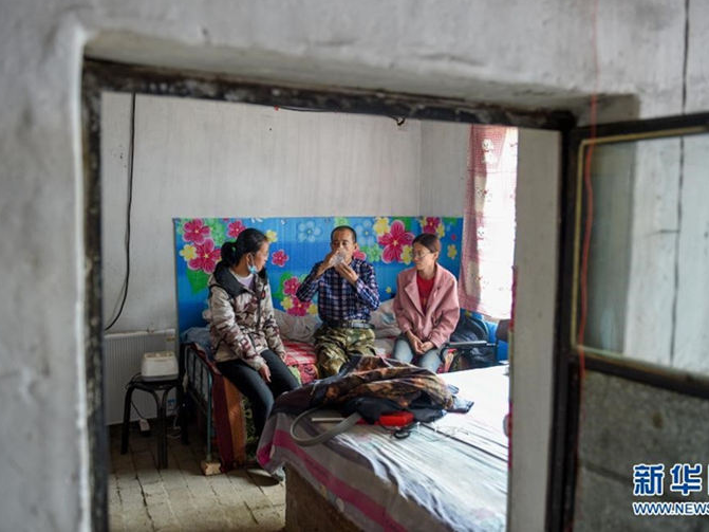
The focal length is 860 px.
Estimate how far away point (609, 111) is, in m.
2.743
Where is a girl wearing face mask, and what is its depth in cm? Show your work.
Location: (248, 326)
Endpoints: (238, 235), (259, 436)
Span in pixels = √((259 - 238)² + (436 - 235)²) = 202 px
True span ≈ 115.3 cm
Depth = focal length × true span / span in pixels = 860 × 115.3 / 202 = 490.9 cm
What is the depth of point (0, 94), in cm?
228.7
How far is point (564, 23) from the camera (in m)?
2.617
